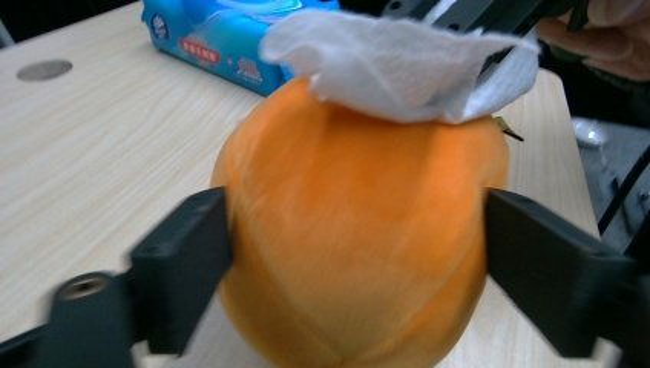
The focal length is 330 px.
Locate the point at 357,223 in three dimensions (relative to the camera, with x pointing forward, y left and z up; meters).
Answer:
(0.077, -0.008, -0.009)

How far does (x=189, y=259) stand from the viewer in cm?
6.6

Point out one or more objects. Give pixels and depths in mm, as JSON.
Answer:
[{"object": "orange fruit", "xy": [361, 236], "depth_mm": 76}]

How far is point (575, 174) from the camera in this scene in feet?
0.843

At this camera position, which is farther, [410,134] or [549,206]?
[549,206]

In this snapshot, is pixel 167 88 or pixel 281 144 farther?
pixel 167 88

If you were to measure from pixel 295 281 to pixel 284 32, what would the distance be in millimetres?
58

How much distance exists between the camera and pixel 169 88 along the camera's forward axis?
1.061 feet

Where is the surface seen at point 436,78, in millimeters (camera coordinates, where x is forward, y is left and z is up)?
(83, -28, 26)

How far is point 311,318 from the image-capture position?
0.245 ft

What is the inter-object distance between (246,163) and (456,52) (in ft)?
0.192

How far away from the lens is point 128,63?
1.175 ft

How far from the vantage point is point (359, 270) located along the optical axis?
7.5 centimetres

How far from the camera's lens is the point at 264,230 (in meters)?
0.080

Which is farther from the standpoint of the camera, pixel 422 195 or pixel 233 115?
pixel 233 115

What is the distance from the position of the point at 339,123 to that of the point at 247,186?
33 mm

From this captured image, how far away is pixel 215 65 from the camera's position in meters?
0.327

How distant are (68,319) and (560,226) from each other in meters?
0.091
